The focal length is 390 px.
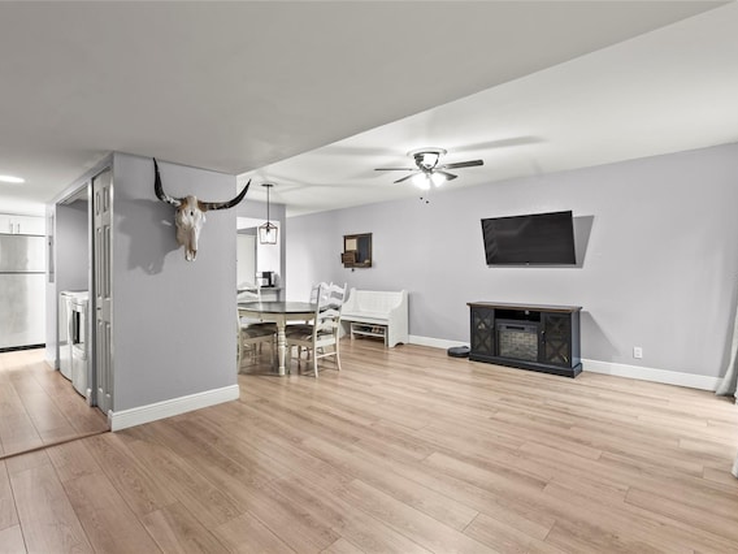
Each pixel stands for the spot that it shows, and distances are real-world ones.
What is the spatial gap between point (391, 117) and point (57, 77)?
1760mm

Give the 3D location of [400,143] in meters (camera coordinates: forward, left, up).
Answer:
(3.80, -0.31, 1.29)

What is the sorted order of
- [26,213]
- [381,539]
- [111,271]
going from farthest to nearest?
[26,213]
[111,271]
[381,539]

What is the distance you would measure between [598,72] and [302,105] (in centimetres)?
186

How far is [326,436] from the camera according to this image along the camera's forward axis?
2.98 metres

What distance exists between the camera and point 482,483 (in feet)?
7.64

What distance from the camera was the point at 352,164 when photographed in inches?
178

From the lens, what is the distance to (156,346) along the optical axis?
3.29 m

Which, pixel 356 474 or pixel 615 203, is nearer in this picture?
pixel 356 474

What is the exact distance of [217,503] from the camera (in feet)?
6.93

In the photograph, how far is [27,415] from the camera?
3.41 meters

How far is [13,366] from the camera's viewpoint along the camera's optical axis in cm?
514

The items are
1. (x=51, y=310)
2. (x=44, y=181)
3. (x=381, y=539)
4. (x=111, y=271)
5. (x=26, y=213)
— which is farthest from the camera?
(x=26, y=213)

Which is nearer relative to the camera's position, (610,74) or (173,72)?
(173,72)

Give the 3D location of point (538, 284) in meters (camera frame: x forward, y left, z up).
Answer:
(5.24, -2.24, -0.09)

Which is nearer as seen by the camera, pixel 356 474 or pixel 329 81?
pixel 329 81

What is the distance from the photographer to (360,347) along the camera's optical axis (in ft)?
20.8

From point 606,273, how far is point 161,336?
4805mm

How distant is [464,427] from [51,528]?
8.67ft

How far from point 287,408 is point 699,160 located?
15.8ft

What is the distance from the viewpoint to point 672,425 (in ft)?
10.4

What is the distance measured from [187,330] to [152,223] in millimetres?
981

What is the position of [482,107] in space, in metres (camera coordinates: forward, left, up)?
(2.98, -0.86, 1.28)
